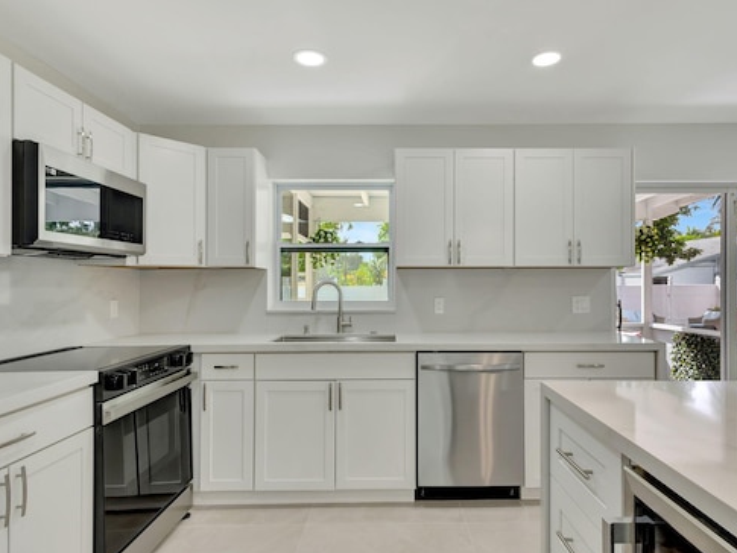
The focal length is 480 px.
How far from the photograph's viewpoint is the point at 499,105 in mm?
3081

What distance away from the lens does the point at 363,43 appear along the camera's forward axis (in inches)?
93.2

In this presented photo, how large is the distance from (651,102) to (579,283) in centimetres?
126

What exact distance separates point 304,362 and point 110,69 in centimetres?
193

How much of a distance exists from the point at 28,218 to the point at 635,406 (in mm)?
2250

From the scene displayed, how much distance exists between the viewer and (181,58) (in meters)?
2.58

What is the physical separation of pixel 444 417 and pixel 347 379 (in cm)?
60

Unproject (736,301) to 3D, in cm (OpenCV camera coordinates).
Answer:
(269, 18, 330)

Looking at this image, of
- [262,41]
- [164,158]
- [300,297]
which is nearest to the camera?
[262,41]

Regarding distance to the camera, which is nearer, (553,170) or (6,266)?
(6,266)

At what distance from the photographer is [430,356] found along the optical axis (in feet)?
8.87

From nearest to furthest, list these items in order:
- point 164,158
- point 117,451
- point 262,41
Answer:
1. point 117,451
2. point 262,41
3. point 164,158

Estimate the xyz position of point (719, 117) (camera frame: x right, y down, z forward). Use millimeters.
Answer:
(2439, -1101, 3170)

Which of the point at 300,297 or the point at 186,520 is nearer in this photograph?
the point at 186,520

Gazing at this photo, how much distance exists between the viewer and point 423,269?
337cm

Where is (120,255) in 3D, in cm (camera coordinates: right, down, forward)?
(-129, -11, 259)

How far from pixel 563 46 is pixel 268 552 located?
2.87 metres

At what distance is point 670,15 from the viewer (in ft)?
6.73

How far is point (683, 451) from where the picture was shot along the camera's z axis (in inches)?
33.9

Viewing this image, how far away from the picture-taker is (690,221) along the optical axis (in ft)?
11.1

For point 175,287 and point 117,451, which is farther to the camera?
point 175,287

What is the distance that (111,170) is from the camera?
2.57 m

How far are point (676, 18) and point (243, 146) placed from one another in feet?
8.77
